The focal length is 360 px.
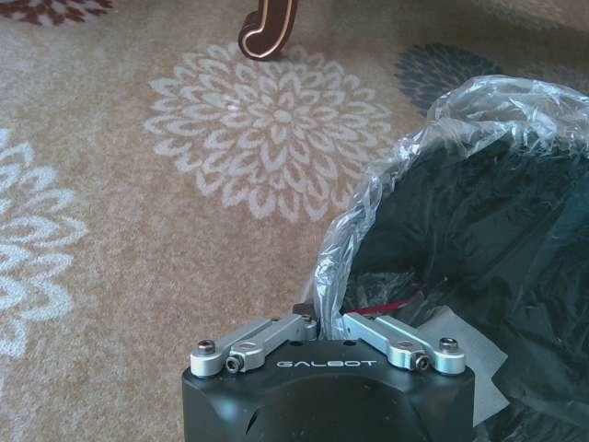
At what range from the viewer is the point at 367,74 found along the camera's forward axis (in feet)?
2.535

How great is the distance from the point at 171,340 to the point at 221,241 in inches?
5.54

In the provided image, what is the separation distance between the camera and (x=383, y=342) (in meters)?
0.143

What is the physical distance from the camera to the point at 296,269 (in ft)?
1.631

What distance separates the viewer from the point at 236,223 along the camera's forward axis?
0.512m

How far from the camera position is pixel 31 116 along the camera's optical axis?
523mm

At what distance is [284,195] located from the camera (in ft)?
1.827

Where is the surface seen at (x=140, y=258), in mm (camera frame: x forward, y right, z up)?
(454, -196, -39)

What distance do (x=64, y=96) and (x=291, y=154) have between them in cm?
36.2

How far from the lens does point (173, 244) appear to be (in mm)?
473

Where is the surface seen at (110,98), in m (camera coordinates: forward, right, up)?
(0.575, -0.296, 0.206)

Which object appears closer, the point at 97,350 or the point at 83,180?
the point at 97,350

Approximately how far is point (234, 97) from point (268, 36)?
0.140 meters

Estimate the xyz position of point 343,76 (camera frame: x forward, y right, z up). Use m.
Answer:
(0.749, 0.098, 0.310)

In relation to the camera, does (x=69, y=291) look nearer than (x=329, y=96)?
Yes

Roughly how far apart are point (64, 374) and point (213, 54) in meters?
0.582

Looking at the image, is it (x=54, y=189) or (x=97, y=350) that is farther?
(x=54, y=189)

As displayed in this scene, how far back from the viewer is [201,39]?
2.311 ft

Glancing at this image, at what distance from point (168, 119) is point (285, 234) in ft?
0.889

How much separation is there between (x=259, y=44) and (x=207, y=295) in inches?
19.43

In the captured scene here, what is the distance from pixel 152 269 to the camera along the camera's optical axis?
0.450 m

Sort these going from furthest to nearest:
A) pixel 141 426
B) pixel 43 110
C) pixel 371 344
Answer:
pixel 43 110 > pixel 141 426 > pixel 371 344

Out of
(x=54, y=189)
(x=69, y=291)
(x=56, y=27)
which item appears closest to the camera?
(x=69, y=291)
